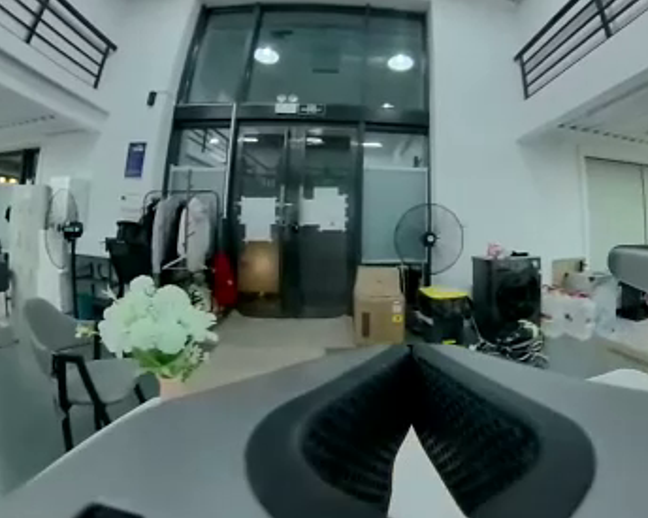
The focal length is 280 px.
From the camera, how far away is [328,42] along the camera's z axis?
158.55 inches

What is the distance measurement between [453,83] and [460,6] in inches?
65.92

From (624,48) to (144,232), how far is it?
5.16 m

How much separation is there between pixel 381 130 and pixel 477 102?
159.2 cm

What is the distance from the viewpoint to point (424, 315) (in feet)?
10.35

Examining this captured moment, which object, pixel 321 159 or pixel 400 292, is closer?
pixel 400 292

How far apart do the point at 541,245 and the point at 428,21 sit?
4.28 meters

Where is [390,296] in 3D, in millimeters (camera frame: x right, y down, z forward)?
(748, 447, 3261)

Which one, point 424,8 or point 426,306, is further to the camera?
point 424,8

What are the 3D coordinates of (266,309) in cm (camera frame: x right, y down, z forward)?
(-85.0, 75.0, 441.7)

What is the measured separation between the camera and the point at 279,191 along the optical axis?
4.22 meters

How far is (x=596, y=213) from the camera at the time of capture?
3.46 metres

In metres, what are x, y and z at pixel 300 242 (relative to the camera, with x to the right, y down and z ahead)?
(-0.343, -0.241, 4.259)

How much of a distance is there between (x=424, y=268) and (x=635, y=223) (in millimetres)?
4503

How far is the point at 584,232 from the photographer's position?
3.44m

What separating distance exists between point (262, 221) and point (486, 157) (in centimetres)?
347.3

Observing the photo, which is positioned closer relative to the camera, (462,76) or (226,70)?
(462,76)

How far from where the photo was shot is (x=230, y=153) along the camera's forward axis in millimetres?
4208

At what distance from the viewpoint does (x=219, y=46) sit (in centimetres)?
426.1

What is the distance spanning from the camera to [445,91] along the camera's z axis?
3525 mm

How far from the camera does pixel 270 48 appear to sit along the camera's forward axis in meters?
4.15
